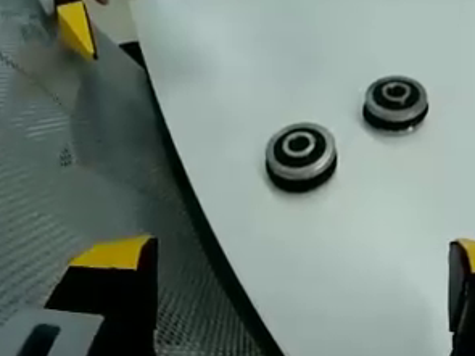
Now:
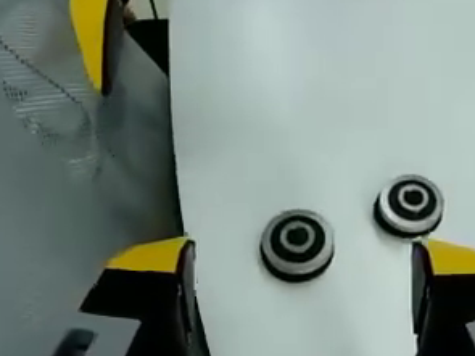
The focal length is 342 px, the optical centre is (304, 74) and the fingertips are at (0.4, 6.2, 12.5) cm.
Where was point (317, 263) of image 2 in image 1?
[323, 164]
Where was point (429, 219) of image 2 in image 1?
[415, 107]
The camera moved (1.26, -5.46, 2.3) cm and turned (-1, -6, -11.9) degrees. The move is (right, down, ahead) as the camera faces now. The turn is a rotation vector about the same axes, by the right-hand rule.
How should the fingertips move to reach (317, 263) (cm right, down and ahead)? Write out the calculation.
Match in image 1: (323, 164)
Lens distortion: too large to triangulate
Depth ≈ 16.7 cm
Right of the camera ≈ 0.8 cm
Down from the camera ≈ 10.3 cm
Offset = (right, down, depth) − fingertips = (0.8, 10.3, 16.7) − (0.4, 6.2, 12.5) = (0.4, 4.1, 4.2) cm
If I closed now, would that point be between the fingertips? no
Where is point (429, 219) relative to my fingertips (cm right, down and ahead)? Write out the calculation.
Match in image 1: (415, 107)
Lens distortion: too large to triangulate
Depth ≈ 18.2 cm
Right of the camera ≈ 7.5 cm
Down from the camera ≈ 8.7 cm
Offset = (right, down, depth) − fingertips = (7.5, 8.7, 18.2) − (0.4, 6.2, 12.5) = (7.1, 2.5, 5.7) cm
If I closed now, would that point be between the fingertips? no
